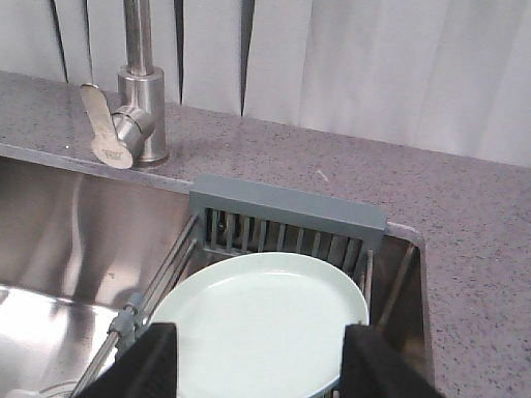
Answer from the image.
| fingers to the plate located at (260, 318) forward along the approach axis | 292 mm. |
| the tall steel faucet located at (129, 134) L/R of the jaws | Left. |
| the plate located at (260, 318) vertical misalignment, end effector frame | Down 161 mm. |
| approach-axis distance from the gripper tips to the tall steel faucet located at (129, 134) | 380 mm. |
